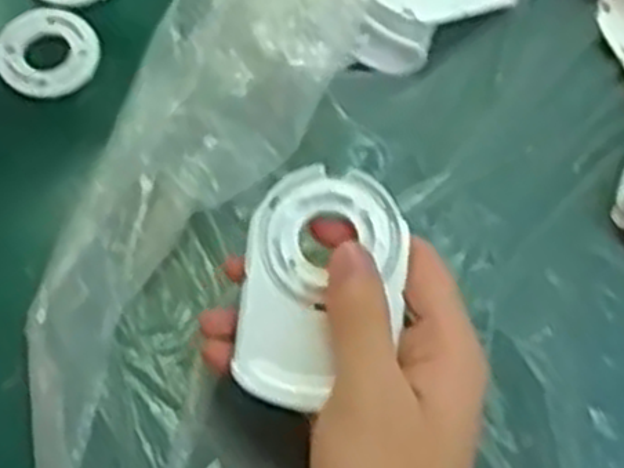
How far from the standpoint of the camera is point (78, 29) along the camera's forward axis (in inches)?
17.75

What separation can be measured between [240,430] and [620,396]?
6.01 inches

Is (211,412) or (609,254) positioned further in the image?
(609,254)

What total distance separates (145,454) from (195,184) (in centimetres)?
10.7

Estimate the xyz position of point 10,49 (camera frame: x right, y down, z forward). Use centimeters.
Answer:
(-13.3, -8.2, 44.1)

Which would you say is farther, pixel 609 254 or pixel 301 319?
pixel 609 254

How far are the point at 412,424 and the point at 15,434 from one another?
152 mm

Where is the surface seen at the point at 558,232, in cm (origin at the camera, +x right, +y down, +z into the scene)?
(10.4, -0.1, 43.6)

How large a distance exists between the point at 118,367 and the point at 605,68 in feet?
0.845

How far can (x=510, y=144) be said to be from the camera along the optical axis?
0.451m

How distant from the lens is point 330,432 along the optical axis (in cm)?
33.0

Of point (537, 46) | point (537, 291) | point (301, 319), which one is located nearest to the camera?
point (301, 319)

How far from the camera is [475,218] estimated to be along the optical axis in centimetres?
43.6

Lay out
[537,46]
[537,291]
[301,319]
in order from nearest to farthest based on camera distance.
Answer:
[301,319] → [537,291] → [537,46]

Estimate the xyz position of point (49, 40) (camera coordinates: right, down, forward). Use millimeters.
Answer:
(-117, -86, 446)

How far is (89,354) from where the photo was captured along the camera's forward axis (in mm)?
360

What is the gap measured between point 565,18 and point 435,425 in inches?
9.11

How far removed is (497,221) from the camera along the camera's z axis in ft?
1.425

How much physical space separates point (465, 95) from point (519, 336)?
4.44 inches

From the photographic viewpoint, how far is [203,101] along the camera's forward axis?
1.386 ft

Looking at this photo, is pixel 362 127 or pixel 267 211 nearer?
pixel 267 211

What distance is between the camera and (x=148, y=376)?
1.291 feet

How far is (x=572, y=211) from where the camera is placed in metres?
0.442
